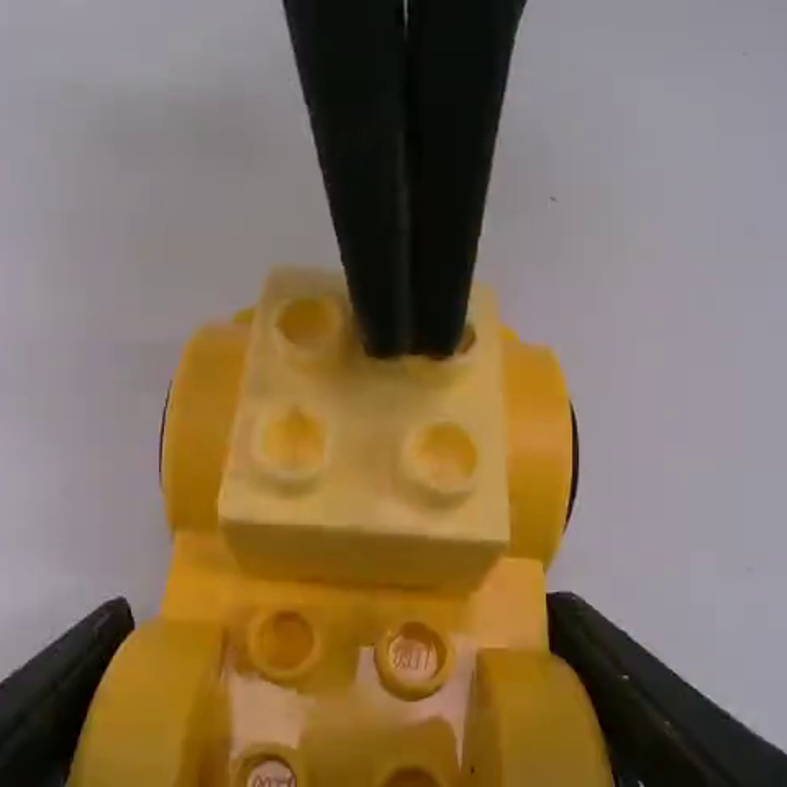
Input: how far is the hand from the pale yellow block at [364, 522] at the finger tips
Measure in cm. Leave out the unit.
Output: 3.5
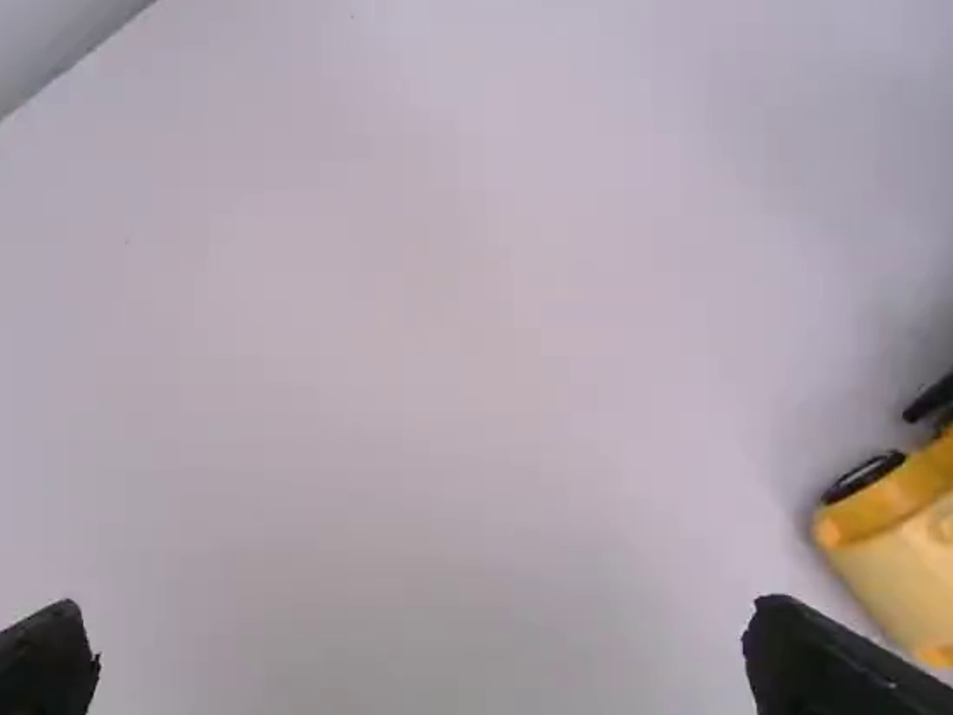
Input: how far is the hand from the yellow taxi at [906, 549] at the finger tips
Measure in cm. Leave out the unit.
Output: 16.4
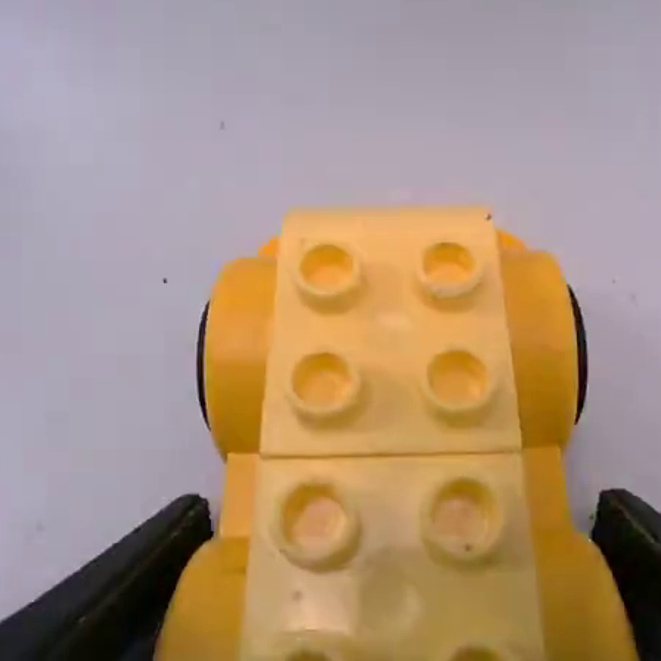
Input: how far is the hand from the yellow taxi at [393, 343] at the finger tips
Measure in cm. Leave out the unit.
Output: 3.8
